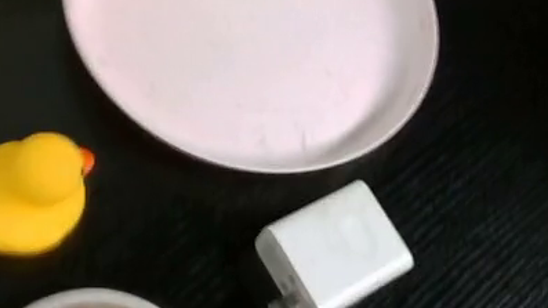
> Could you tell me the width of the white charger? Round it.
0.06 metres.
> How far is the white charger from me, looking through this camera? Round it.
0.36 metres.
